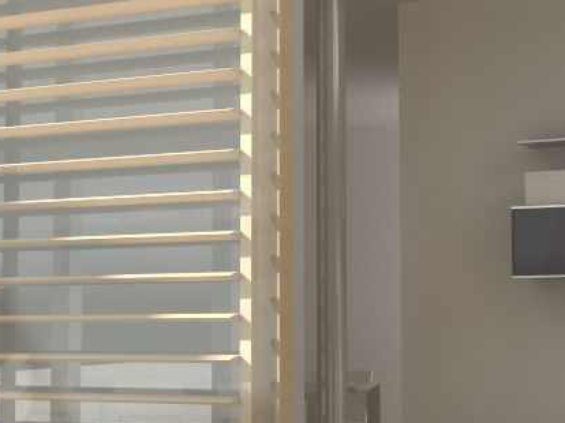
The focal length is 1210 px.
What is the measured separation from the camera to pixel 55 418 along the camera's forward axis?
341 cm

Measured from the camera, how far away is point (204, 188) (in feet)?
13.5

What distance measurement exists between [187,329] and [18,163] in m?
0.95

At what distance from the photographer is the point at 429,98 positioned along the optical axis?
573cm

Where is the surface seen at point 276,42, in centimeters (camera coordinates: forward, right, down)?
(462, -2, -64)

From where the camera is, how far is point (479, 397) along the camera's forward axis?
5.51m

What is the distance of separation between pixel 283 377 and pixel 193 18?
138cm

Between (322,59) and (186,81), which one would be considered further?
(322,59)

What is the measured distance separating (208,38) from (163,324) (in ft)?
3.29

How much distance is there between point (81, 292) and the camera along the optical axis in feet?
11.6

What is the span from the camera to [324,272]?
4.92 meters

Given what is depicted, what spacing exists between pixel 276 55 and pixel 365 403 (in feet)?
13.1

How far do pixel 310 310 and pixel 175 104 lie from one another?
250 inches

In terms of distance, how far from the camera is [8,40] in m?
3.30

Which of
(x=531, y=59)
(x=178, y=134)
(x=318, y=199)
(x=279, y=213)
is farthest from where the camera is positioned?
(x=531, y=59)

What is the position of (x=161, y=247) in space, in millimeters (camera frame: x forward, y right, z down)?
(3892, -380, 114)

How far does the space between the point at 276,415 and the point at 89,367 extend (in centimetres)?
114

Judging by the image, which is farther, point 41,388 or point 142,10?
point 142,10

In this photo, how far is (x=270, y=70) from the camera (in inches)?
180

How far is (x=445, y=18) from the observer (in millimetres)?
5718

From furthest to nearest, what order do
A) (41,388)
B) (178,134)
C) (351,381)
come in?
(351,381)
(178,134)
(41,388)

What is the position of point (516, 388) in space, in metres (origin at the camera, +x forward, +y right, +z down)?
(5.43, 1.06, 0.80)

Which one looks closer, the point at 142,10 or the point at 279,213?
the point at 142,10
